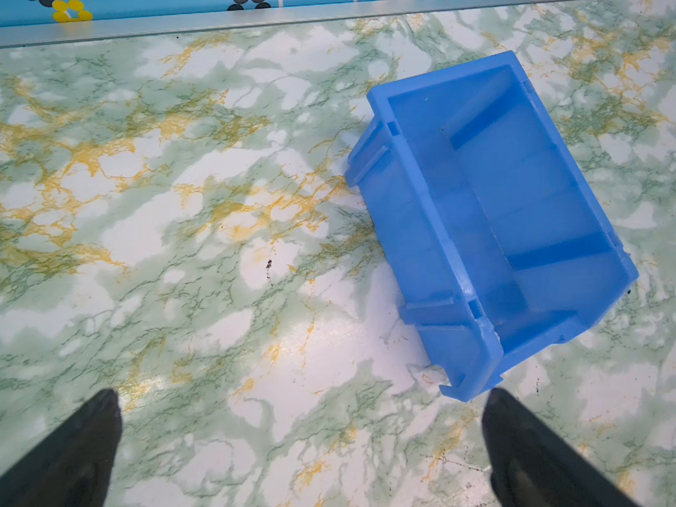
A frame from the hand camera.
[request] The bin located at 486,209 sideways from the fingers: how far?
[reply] Right by 0.213 metres
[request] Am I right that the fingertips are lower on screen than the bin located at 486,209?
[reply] Yes
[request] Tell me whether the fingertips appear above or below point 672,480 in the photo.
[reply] Above
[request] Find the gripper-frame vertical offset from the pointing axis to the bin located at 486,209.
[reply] Down by 0.102 metres
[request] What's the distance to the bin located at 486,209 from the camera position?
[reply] 0.404 metres
